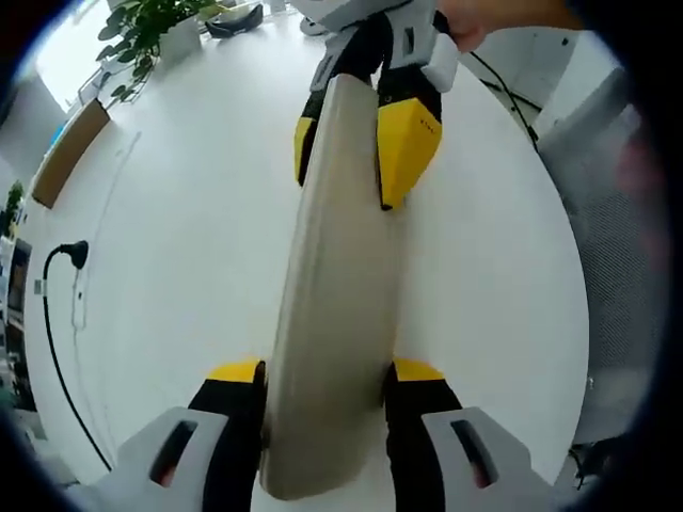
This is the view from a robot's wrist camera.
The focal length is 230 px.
| pixel (200, 383) depth value | 122 mm |
| pixel (288, 157) depth (from camera) | 177 mm |
| estimated depth of pixel (173, 399) | 116 mm |
